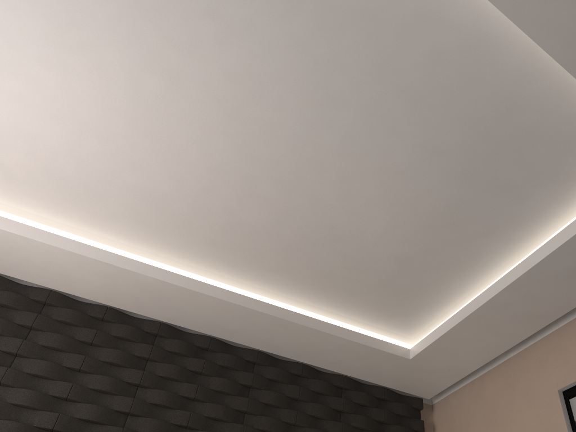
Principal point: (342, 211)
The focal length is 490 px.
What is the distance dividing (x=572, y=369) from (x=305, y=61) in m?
2.65

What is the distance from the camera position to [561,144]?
8.57ft

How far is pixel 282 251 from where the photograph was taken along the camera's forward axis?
3.40 m

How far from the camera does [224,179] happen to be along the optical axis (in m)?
2.94

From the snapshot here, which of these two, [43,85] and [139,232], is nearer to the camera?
[43,85]

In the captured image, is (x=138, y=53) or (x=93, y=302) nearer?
(x=138, y=53)

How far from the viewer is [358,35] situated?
2.25m

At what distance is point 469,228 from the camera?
123 inches

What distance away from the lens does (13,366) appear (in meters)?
3.22

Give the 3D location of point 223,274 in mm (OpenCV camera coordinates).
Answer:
(-879, 469, 3641)

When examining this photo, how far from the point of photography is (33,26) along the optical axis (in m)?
2.31

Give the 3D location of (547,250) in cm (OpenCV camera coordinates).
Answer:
(124, 24, 301)

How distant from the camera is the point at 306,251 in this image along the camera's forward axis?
3384 mm

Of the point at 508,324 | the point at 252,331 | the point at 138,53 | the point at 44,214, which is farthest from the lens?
the point at 252,331

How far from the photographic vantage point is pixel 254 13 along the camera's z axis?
2.20m

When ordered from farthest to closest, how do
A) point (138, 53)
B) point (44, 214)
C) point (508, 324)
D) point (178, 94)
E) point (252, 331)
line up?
point (252, 331), point (508, 324), point (44, 214), point (178, 94), point (138, 53)

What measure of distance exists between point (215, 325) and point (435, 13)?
2790 millimetres

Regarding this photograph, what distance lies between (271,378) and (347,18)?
2882 millimetres

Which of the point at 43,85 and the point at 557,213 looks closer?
the point at 43,85

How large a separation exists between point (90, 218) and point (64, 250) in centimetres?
26

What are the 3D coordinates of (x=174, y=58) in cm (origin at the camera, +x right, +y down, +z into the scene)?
(-81, -74, 238)

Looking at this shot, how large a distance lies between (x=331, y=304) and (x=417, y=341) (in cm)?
87

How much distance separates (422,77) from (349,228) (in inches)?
45.4
